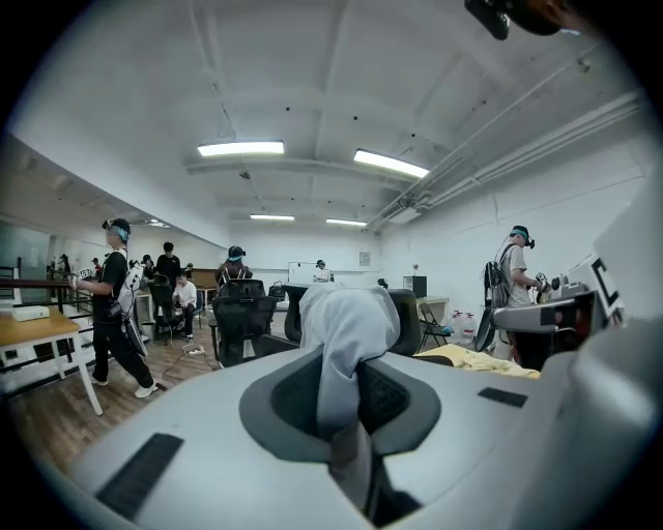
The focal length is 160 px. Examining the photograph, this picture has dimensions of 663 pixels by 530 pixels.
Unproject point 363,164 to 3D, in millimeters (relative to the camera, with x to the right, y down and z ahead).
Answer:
(645, -2214, 3010)

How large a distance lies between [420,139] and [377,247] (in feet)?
12.96

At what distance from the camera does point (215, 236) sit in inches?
168.95

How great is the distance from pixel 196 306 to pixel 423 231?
564.7cm

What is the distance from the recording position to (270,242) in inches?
205.46

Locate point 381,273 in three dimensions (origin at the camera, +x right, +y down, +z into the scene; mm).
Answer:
(1830, 301, 5754)

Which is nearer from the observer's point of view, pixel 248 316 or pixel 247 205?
pixel 248 316

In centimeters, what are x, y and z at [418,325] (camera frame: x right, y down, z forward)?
(19.4, 13.8, 32.1)

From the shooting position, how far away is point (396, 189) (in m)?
3.46

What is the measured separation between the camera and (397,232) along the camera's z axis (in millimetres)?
5017

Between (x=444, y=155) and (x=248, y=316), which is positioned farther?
(x=444, y=155)

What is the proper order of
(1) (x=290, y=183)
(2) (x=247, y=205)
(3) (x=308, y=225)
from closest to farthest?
(1) (x=290, y=183)
(2) (x=247, y=205)
(3) (x=308, y=225)

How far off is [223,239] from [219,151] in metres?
3.88

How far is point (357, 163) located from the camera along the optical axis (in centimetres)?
298.8

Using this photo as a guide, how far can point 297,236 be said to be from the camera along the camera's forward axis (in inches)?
212.44

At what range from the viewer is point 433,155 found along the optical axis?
8.176 ft

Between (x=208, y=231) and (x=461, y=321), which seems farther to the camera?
(x=208, y=231)

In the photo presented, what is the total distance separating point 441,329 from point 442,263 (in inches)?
72.10

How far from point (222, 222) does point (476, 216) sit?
685.5 centimetres

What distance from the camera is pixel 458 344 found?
232.3 cm

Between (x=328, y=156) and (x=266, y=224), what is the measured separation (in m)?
3.38

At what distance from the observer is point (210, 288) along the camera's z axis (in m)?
4.49

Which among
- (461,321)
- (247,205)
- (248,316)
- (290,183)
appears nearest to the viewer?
(248,316)
